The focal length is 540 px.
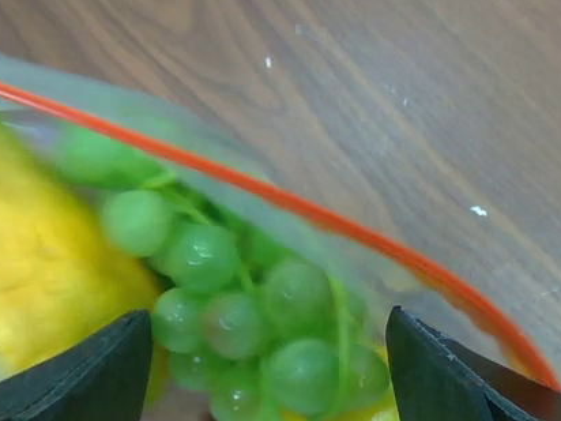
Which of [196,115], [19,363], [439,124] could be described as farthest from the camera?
[196,115]

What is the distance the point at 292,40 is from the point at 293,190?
9.2 centimetres

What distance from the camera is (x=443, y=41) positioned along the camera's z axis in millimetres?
308

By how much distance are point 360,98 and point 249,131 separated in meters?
0.067

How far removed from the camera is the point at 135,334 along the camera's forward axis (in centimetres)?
12.7

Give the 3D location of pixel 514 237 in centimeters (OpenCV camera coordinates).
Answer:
(12.2, 1.4, 28.0)

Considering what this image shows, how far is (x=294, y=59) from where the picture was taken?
0.328 m

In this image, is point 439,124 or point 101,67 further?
point 101,67

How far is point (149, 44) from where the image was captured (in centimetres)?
35.5

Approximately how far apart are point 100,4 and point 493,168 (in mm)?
275

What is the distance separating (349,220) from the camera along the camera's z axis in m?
0.295

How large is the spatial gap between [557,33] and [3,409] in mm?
313

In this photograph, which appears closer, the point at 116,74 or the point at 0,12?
the point at 116,74

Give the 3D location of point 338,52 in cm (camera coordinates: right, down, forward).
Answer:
(3.4, -9.2, 32.2)

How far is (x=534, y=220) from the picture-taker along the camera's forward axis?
0.279 m

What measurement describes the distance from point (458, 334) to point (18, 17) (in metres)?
0.362

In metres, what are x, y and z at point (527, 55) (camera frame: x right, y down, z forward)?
(0.133, -0.083, 0.295)

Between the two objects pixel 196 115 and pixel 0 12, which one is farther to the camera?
pixel 0 12

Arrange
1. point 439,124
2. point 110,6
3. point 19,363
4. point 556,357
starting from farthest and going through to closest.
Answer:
point 110,6, point 439,124, point 556,357, point 19,363

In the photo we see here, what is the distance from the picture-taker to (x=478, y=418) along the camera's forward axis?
3.22 inches

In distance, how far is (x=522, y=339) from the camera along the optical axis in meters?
0.269

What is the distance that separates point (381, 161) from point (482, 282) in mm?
85

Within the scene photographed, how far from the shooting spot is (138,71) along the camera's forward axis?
35.4 cm
